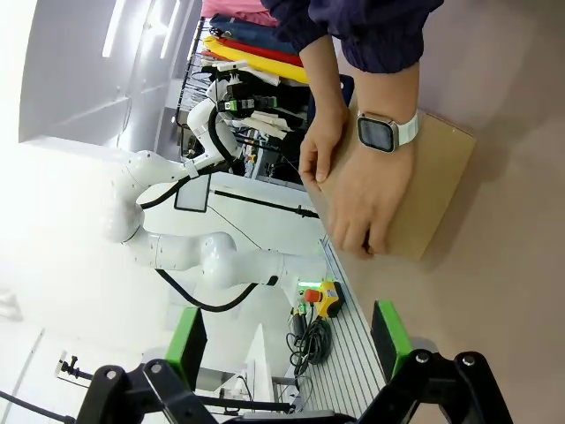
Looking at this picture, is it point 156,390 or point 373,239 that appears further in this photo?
point 373,239

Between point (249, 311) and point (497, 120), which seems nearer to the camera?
point (497, 120)

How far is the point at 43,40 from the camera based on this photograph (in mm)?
1595

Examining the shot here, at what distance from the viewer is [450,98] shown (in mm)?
385

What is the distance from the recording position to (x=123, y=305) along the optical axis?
2247 mm

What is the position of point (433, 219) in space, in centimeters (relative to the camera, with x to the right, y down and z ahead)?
(19.0, 0.2, 37.6)

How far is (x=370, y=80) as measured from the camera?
0.285 m

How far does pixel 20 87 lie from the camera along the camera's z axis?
4.941 ft

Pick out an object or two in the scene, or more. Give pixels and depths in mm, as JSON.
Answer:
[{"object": "box", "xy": [433, 185], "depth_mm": 353}]

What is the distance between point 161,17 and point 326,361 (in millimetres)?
4922

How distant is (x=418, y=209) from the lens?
366 millimetres

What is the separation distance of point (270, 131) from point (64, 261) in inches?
70.36

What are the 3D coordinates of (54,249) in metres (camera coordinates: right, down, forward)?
(-1.687, 0.231, 1.929)

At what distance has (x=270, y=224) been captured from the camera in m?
1.292

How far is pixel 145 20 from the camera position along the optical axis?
132.22 inches

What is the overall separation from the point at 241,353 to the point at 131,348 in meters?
0.996

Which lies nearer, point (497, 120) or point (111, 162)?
point (497, 120)

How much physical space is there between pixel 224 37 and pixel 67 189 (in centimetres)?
139.4
